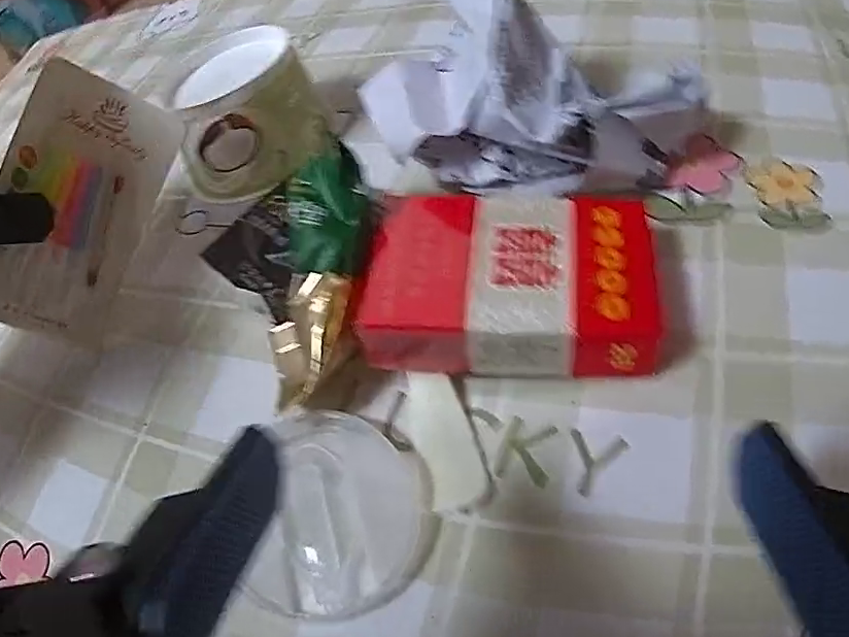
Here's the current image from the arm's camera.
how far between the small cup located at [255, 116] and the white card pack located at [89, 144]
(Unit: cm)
7.9 centimetres
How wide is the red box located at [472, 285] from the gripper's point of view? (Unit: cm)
5.8 centimetres
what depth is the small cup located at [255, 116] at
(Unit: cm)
26.4 centimetres
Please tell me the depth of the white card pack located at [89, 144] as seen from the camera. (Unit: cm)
20.6 centimetres
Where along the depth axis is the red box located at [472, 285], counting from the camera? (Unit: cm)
18.7 centimetres
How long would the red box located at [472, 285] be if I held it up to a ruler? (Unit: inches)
3.4 inches
